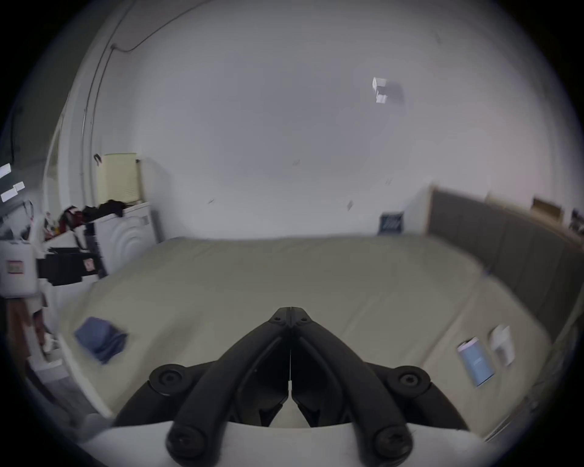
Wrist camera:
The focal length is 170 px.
1. Is pixel (170, 260) less than 2 m out from the lens?
yep
2. Is pixel (385, 215) less than 0.7 m out from the lens?
nope
3. Is pixel (402, 230) less than 2 m out from the lens?
yep
4. Is pixel (264, 179) less than 2 m out from the lens?
yep
5. Is pixel (355, 298) less than 0.9 m out from the lens?
yep
